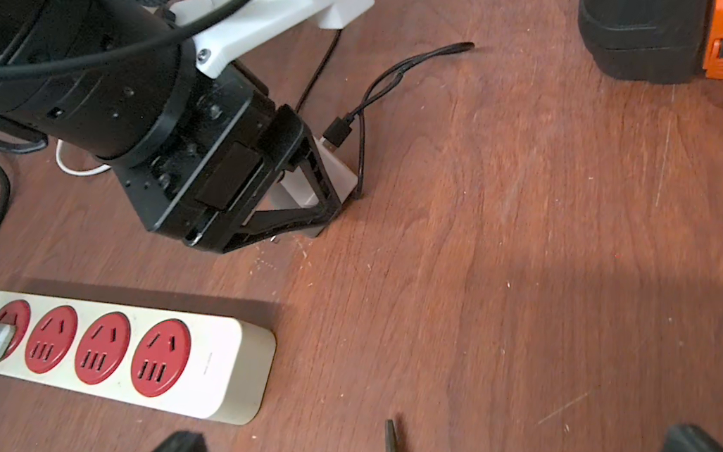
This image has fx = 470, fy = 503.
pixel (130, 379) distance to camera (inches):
10.9
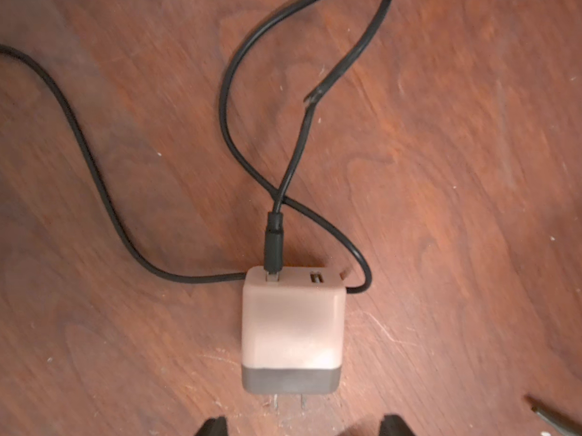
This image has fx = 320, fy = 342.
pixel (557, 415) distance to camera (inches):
6.3
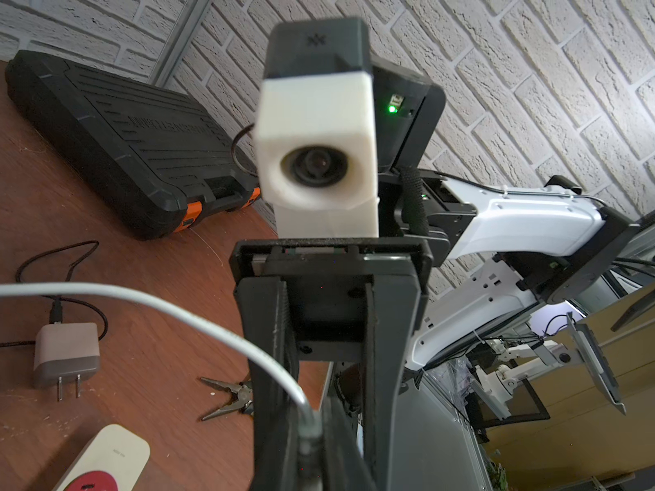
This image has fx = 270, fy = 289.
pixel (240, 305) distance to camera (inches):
4.1
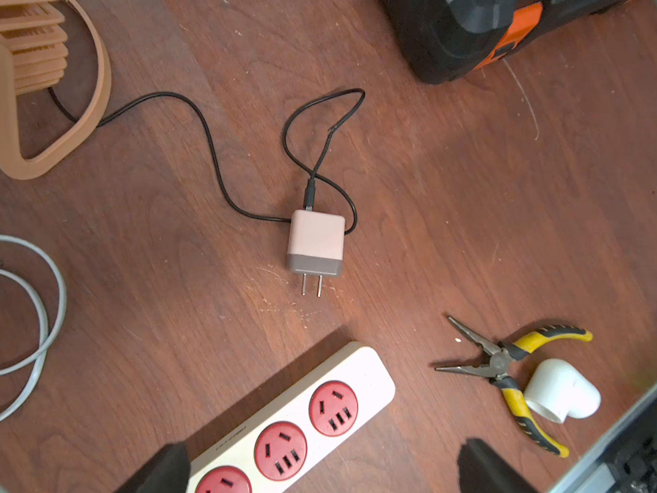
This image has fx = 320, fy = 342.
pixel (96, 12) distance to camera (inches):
10.2
